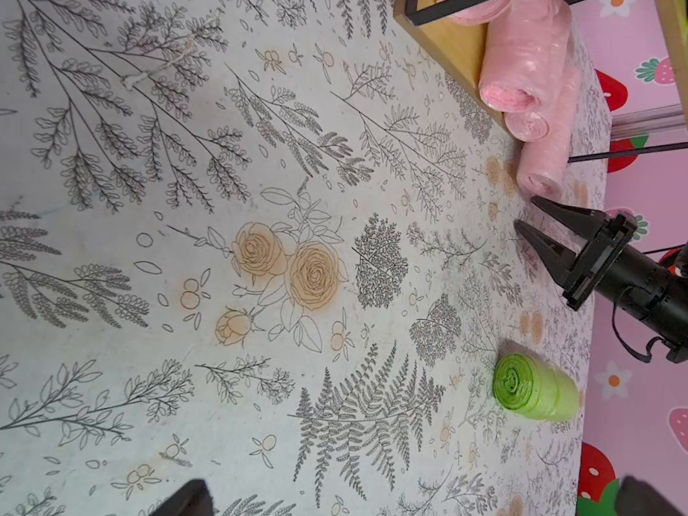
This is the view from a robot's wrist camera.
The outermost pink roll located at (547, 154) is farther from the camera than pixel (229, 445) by 18.6 centimeters.
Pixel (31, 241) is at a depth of 18.1 centimeters.
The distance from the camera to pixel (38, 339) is 18.2 centimeters.
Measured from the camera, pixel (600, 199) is 67.5 centimeters away.
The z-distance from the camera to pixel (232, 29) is 23.0 centimeters.
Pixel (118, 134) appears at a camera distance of 19.8 centimeters.
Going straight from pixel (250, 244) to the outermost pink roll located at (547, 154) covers 32.8 centimeters.
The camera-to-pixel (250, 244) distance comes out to 23.8 centimeters.
